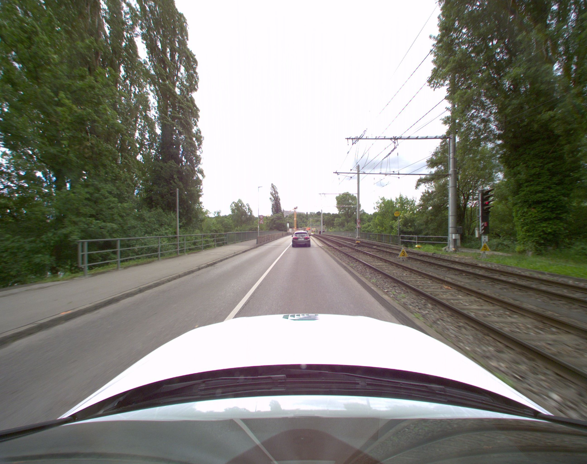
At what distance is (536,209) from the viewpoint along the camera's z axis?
11.3 m

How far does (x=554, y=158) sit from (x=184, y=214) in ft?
79.1

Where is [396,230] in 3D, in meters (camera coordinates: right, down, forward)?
(9.93, -0.06, 22.03)

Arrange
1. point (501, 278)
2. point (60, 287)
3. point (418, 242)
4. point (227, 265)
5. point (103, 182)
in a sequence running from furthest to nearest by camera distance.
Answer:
point (418, 242)
point (103, 182)
point (227, 265)
point (501, 278)
point (60, 287)

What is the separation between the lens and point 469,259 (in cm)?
1118

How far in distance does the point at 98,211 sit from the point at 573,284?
18.5 meters

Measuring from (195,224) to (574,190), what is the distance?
2883cm

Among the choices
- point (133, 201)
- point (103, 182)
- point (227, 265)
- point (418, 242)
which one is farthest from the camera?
point (418, 242)

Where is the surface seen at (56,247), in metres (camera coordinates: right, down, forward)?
(-11.48, 0.78, 10.45)

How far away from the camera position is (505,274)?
8138mm

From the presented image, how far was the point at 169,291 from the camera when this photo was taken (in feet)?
20.0

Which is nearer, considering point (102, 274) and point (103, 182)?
point (102, 274)

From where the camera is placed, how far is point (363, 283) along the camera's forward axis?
6153 millimetres

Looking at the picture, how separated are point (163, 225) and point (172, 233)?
697 millimetres

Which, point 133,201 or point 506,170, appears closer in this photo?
point 506,170

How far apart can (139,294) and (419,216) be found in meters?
26.1

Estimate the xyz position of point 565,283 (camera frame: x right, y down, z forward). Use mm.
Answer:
(7751, 1512, 6364)

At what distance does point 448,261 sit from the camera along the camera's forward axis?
11364 mm

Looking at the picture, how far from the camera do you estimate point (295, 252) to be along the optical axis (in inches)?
612

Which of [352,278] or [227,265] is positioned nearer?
[352,278]

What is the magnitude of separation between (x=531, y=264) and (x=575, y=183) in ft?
19.2

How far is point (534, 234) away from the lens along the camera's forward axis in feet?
37.5

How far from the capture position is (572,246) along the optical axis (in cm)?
1002
